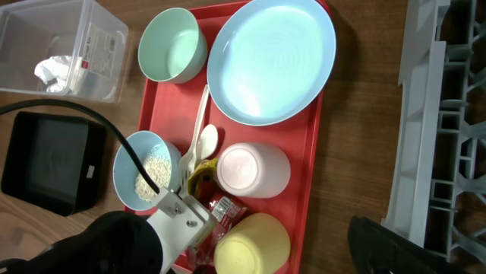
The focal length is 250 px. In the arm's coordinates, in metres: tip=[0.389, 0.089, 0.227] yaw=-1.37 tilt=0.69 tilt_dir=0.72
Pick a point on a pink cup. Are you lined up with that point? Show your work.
Pink cup: at (253, 169)
Spot straight below the gripper: (310, 191)
Error right in the picture ≈ -0.048 m
Error up in the picture ≈ 0.026 m
Picture right, in the arm's axes = (cos(yaw), sin(yaw)) = (cos(-1.37), sin(-1.37)) = (0.199, -0.980)
Picture up, in the arm's axes = (-sin(yaw), cos(yaw)) = (0.980, 0.199)
Move = error right × picture right + error up × picture up = -0.048 × (0.199, -0.980) + 0.026 × (0.980, 0.199) = (0.016, 0.052) m
Goal = tip + move = (0.389, 0.089) + (0.016, 0.052) = (0.405, 0.141) m
Length of the move = √(0.016² + 0.052²) = 0.054 m
Lined up (within 0.02 m)? 0.054 ≥ 0.02, so no
